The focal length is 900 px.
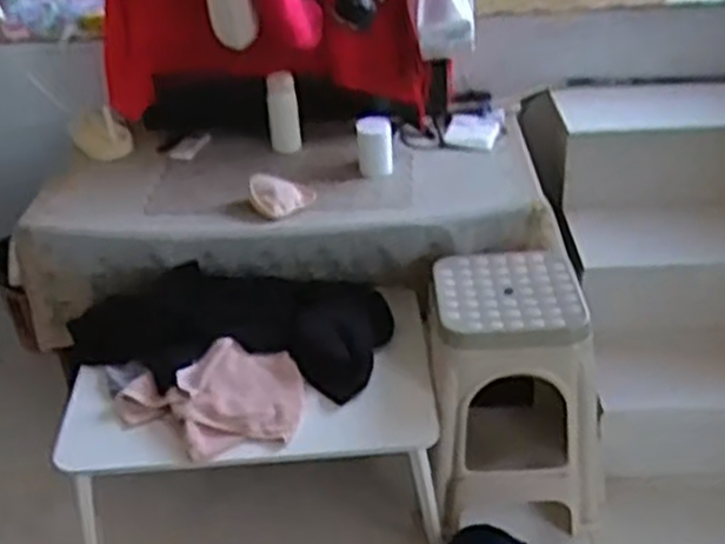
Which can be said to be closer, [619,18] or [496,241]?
[496,241]

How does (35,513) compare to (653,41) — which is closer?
(653,41)

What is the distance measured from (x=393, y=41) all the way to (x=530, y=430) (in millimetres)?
1000

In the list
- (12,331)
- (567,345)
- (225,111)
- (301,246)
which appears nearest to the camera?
(567,345)

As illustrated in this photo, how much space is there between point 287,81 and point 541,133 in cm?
68.2

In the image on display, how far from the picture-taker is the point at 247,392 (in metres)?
1.68

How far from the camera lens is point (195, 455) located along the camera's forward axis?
5.192 feet

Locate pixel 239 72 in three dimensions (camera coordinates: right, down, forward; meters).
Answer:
(-0.281, -0.455, 2.048)

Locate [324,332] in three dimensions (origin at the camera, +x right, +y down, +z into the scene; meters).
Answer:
(-0.076, 0.121, 1.791)

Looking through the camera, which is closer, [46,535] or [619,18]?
[619,18]

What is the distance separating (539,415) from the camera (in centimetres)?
222.3

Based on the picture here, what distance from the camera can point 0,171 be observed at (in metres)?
2.36

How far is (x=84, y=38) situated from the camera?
227.0 cm

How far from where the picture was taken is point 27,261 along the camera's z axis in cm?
192.1

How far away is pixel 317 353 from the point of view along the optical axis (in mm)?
1757

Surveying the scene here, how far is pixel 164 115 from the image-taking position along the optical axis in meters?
2.19

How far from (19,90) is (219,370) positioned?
1.06 metres

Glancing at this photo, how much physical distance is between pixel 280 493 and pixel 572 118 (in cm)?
129.8

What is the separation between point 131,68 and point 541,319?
3.640ft

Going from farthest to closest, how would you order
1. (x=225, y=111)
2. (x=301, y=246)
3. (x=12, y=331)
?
(x=12, y=331)
(x=225, y=111)
(x=301, y=246)

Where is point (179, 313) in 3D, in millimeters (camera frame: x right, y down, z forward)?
(-389, 89, 1907)

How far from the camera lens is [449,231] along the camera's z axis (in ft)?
6.17

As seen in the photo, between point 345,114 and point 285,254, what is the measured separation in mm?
455
